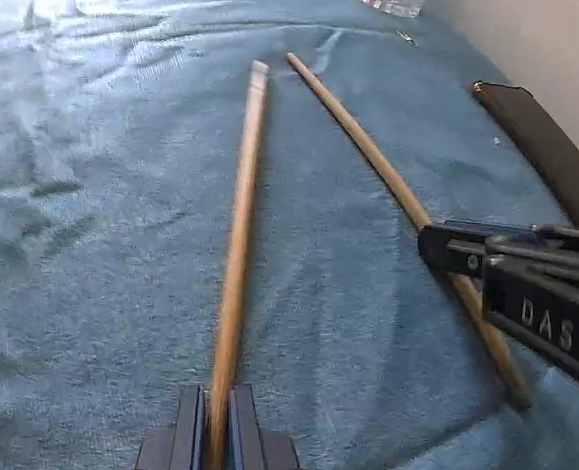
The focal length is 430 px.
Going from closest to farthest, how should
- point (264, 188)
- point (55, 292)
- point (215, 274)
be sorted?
point (55, 292)
point (215, 274)
point (264, 188)

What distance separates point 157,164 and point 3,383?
11.2 cm

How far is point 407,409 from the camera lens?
0.139 m

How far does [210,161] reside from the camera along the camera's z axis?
0.189 meters

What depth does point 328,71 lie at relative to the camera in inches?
10.57

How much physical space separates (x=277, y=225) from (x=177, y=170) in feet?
0.165

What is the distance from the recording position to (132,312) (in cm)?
13.6

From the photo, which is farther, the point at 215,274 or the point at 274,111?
the point at 274,111

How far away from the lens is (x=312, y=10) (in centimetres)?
33.8

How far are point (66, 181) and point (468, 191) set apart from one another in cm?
20.6

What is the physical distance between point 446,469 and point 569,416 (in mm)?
80

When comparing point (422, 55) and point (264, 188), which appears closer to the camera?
point (264, 188)

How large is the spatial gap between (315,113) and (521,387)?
173 mm

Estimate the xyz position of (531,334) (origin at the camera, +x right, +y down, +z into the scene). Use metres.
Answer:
(0.057, 0.021, 0.086)

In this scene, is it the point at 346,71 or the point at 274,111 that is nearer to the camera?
the point at 274,111

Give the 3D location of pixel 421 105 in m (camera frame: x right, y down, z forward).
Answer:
(0.092, -0.089, 0.274)

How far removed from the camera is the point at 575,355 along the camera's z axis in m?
0.073

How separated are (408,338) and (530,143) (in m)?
0.214

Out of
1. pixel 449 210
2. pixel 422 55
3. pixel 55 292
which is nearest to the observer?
pixel 55 292

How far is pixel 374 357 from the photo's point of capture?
0.149 metres

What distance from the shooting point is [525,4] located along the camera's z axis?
1.394 ft

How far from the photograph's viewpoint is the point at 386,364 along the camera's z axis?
148mm

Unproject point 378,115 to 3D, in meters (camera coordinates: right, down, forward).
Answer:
(0.055, -0.073, 0.249)
